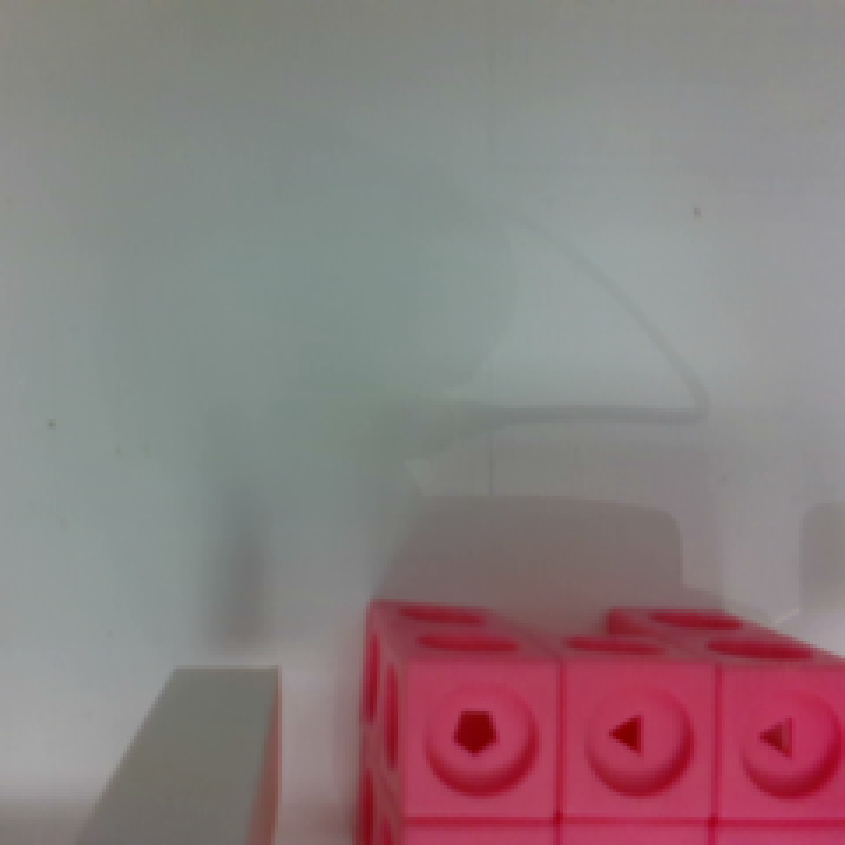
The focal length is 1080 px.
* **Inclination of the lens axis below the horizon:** 80 deg
